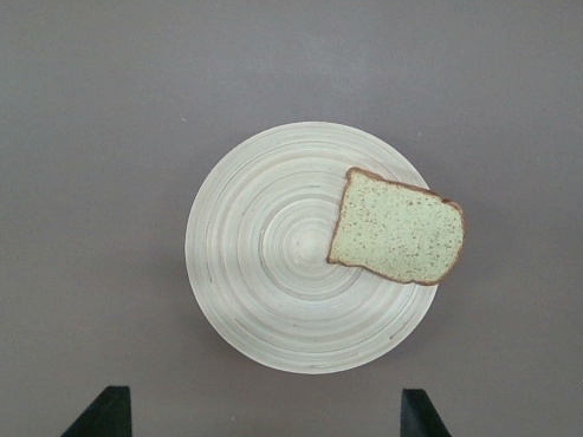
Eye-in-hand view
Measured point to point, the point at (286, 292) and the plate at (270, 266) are thirty-eight millimetres apart.
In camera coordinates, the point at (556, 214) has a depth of five hundred forty-eight millimetres.
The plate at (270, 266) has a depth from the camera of five hundred sixty-two millimetres.
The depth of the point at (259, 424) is six hundred one millimetres.
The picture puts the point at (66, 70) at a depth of five hundred forty-eight millimetres.
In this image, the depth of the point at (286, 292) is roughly five hundred sixty-four millimetres.
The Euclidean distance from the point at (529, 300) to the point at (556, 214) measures one hundred eleven millimetres.
